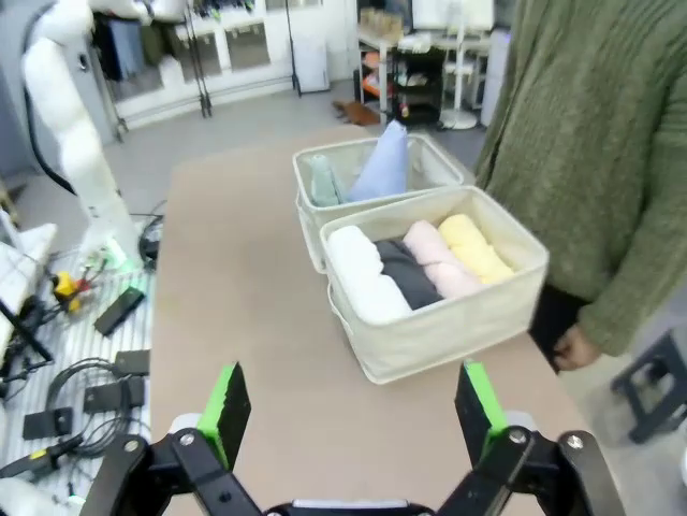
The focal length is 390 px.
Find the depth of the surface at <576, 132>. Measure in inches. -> approx. 19.0 in
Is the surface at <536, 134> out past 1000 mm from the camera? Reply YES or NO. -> NO
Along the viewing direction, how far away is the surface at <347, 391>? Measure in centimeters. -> approx. 52.5 cm
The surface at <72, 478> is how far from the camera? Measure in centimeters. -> approx. 52.5 cm
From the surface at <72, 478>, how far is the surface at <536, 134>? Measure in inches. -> approx. 40.5 in
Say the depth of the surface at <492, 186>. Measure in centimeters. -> approx. 69.6 cm
